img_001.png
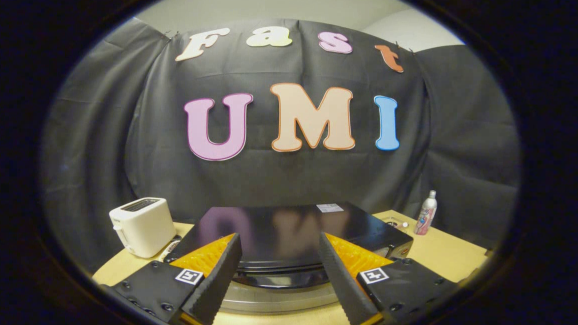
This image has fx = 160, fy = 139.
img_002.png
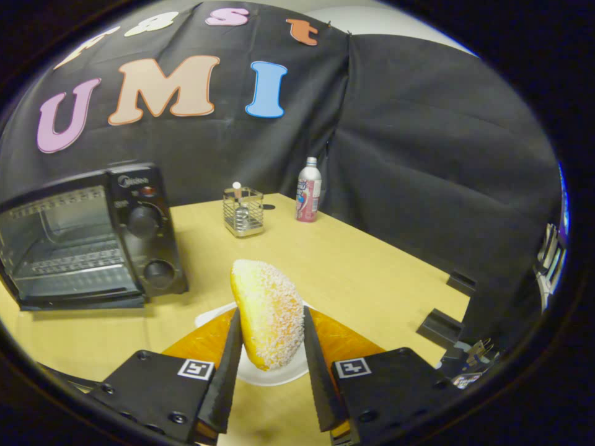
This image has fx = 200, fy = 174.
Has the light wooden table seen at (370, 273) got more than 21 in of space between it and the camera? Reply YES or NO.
NO
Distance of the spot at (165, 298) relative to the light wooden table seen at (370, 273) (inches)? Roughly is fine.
13 in
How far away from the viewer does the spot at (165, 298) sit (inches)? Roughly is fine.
9 in
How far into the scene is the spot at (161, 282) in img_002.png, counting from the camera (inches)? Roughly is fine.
7 in
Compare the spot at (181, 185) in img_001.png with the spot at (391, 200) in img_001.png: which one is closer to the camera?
the spot at (181, 185) in img_001.png
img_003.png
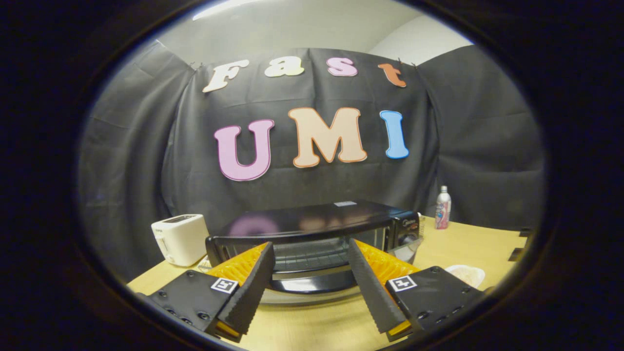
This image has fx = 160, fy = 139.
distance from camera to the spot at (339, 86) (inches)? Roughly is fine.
28 in
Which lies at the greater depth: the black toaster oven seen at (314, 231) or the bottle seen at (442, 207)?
the bottle
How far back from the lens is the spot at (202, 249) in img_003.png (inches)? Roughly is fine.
16 in
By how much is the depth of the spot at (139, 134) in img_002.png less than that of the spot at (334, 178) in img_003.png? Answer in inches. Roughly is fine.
11 in
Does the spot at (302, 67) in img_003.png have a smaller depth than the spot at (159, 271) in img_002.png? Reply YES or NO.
NO
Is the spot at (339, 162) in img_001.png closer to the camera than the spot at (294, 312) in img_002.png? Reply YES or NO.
NO
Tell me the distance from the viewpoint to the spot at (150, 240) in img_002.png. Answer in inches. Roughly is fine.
7 in
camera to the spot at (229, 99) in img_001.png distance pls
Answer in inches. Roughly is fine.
23 in
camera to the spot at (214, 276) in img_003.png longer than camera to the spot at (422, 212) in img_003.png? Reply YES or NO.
NO
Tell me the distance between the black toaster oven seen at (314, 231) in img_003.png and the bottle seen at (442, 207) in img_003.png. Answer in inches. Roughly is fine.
23 in
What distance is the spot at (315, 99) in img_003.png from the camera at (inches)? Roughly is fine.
27 in
